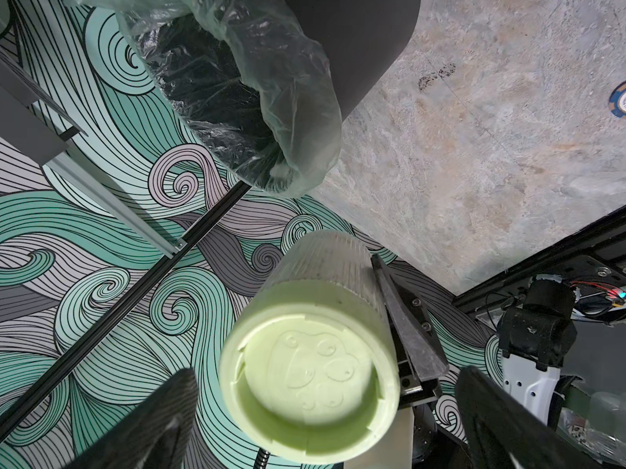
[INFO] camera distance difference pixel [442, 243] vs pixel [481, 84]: 25.0 cm
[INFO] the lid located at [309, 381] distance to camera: 12.2 cm
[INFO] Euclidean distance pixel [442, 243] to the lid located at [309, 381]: 52.9 cm
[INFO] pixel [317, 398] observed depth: 12.3 cm
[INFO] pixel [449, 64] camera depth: 32.4 cm
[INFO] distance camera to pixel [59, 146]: 32.7 cm
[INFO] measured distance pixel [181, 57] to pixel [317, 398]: 34.2 cm
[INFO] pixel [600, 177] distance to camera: 30.2 cm
